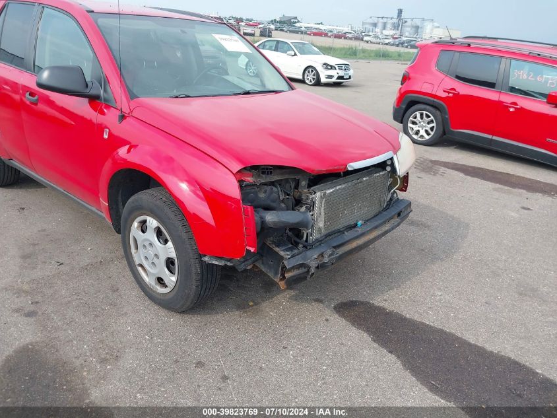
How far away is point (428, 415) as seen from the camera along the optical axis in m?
2.38

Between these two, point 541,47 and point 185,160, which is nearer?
point 185,160

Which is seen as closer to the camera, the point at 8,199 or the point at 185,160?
the point at 185,160

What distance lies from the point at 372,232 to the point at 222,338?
1.27 metres

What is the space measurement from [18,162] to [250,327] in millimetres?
2944

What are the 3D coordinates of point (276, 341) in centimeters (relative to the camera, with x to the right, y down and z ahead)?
(-1, 86, 285)

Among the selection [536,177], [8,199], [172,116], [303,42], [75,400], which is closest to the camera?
[75,400]

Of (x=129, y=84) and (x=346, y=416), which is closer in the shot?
(x=346, y=416)

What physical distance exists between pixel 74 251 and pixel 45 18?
6.42 ft

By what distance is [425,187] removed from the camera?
593cm

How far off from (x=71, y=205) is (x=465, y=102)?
20.4 ft

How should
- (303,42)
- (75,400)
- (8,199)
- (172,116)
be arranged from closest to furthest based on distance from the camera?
1. (75,400)
2. (172,116)
3. (8,199)
4. (303,42)

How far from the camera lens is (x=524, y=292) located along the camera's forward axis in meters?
3.61

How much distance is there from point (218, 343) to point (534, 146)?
20.5 feet

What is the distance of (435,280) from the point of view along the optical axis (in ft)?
12.1

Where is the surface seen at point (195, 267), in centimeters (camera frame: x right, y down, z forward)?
(-51, 36, 268)

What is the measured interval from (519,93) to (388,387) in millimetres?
6079

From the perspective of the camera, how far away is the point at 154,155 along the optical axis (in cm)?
269

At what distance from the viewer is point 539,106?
21.8 feet

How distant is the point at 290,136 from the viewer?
2.85m

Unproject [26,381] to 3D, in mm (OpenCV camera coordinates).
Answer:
(-1379, 943, 2419)

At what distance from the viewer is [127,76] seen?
10.0ft

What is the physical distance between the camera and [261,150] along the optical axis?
259cm
